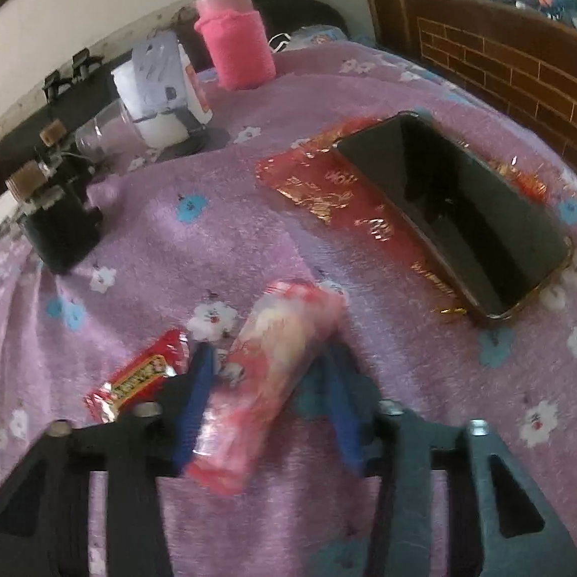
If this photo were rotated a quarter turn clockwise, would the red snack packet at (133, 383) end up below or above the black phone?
above

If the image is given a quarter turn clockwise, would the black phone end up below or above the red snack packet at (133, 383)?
below

